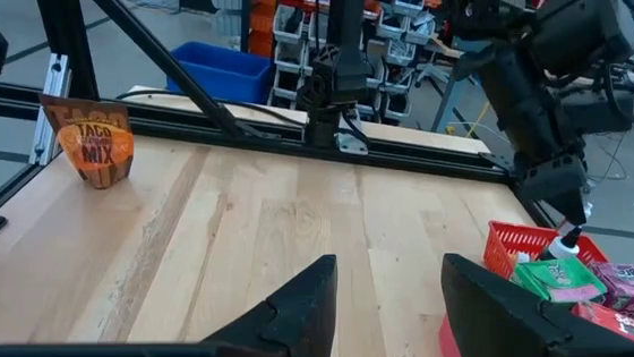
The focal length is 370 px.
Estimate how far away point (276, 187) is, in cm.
53.5
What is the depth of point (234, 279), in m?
0.389
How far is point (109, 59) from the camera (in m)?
2.693
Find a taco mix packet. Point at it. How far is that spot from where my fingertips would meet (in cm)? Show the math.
Where the fingertips would meet: pixel (388, 268), depth ≈ 10.9 cm
Taco mix packet: pixel (91, 124), depth ≈ 41.0 cm
Forward = object depth - fingertip depth = 41.0 - 10.9 = 30.1 cm
Right of the fingertips ≈ -30.4 cm
Down from the fingertips ≈ -11.0 cm
Straight-line distance = √(forward² + right² + down²) = √(30.1² + (-30.4)² + (-11.0)²) = 44.2 cm
